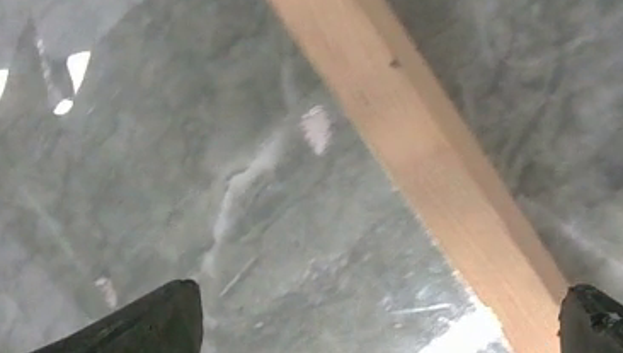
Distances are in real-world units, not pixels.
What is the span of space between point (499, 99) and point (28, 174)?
0.408ft

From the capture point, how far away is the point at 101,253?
8.13 inches

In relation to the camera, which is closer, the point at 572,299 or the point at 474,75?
the point at 572,299

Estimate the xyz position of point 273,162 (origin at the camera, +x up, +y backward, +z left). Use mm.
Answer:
(3, -182, 9)

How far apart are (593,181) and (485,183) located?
2.4 cm

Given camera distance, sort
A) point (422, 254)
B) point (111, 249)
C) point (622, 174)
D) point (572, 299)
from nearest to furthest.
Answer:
point (572, 299) < point (622, 174) < point (422, 254) < point (111, 249)

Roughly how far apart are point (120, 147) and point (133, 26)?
0.031 metres

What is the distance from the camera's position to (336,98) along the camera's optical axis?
0.563ft

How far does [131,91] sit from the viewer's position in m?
0.187

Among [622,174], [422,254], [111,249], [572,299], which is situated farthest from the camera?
[111,249]

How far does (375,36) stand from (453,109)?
0.079 feet

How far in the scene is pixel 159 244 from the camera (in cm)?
20.0

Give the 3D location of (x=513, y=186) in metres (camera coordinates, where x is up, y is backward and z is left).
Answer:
(-0.002, -0.167, -0.047)

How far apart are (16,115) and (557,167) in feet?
0.444

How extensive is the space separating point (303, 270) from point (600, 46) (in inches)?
3.55

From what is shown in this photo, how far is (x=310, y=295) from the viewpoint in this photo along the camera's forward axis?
192 mm

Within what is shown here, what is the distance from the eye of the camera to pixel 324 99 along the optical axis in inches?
6.81

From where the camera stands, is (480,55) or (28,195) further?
(28,195)

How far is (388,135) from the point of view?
169 mm

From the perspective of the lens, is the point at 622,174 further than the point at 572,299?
Yes

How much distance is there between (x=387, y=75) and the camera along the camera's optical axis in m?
0.162

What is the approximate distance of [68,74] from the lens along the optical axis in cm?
19.0

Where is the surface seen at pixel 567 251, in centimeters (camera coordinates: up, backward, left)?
(-1.8, -16.8, -6.1)
